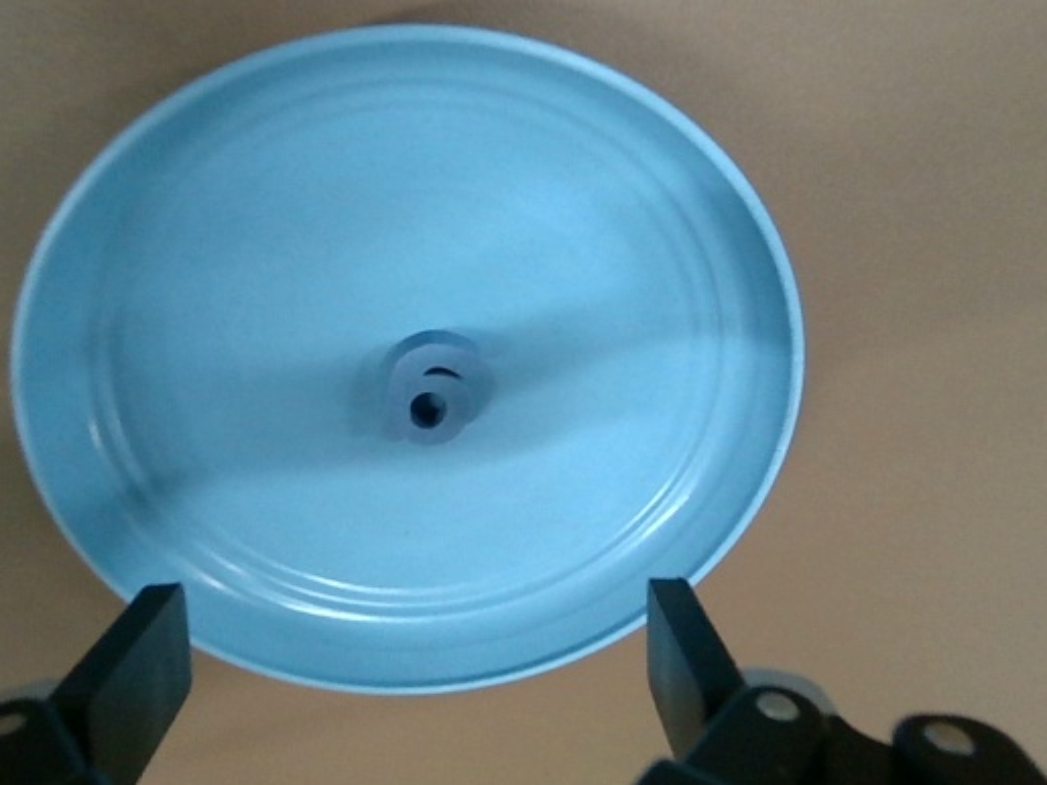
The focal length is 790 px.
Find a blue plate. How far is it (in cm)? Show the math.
Pixel: (352, 192)
Edges: (13, 359), (802, 359)
Apparent size = 802 - 13 = 789 px
Real size ≈ 19.1 cm
Depth = focal length · real size / apparent size = 790 · 19.1 / 789 = 19.1 cm
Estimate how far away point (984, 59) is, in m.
0.196
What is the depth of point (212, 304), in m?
0.200
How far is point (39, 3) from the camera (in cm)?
17.3
